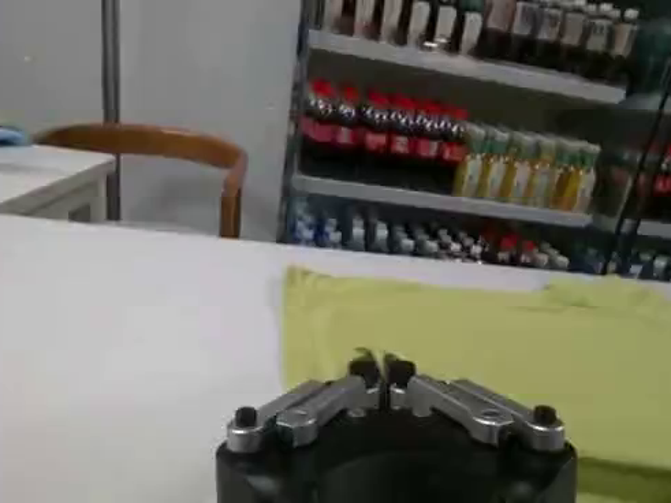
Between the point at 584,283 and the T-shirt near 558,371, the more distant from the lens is the point at 584,283.
